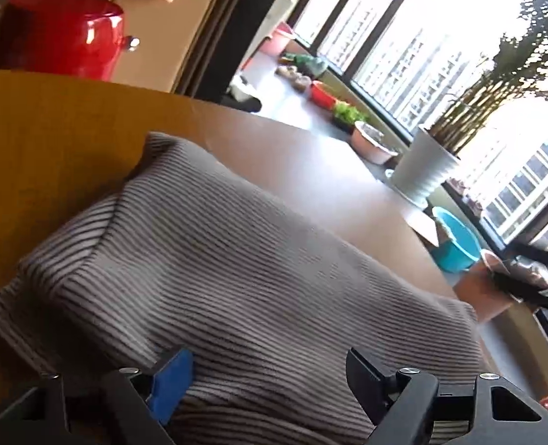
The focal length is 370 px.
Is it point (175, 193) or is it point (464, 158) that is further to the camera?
point (464, 158)

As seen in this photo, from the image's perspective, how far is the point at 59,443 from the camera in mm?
55

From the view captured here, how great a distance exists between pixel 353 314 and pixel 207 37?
1010mm

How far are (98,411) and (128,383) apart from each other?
0.012 m

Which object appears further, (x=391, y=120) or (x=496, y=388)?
(x=391, y=120)

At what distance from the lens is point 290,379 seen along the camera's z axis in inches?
5.82

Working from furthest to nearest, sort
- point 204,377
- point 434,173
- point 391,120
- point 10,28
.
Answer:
point 391,120 → point 434,173 → point 10,28 → point 204,377

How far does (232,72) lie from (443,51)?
5.568ft

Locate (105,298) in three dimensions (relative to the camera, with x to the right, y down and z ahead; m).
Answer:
(-0.068, 0.029, 0.134)

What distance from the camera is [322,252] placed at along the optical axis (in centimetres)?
22.7

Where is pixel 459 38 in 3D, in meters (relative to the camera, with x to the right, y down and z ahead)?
(1.290, -1.332, 2.097)

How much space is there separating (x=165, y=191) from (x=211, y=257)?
4.3 centimetres

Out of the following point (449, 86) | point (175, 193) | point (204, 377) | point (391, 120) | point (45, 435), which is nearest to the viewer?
point (45, 435)

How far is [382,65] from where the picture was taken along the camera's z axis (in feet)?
8.881

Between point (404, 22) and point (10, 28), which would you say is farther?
point (404, 22)

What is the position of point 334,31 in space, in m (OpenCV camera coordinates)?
(0.582, -1.880, 3.187)

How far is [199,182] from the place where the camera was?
204mm

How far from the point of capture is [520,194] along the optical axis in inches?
67.74

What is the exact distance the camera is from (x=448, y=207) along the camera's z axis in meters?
1.986

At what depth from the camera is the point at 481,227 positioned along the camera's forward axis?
6.052 feet

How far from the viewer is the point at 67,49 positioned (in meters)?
0.453

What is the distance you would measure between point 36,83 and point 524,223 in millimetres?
2146

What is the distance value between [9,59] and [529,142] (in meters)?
2.224
